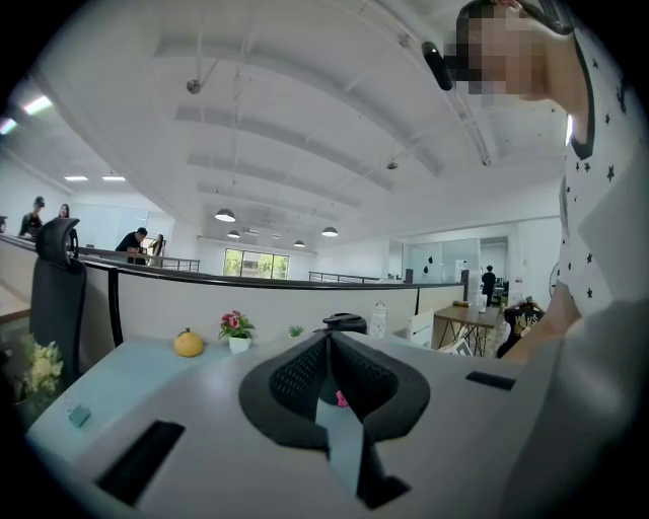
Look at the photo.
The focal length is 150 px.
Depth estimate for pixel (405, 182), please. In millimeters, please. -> 3838 mm
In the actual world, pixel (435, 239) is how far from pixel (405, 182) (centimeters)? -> 221.6 cm
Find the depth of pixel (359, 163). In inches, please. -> 136.9 in
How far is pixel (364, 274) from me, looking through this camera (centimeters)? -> 507.5 cm
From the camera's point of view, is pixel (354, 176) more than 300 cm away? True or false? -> true
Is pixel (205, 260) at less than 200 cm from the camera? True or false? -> false
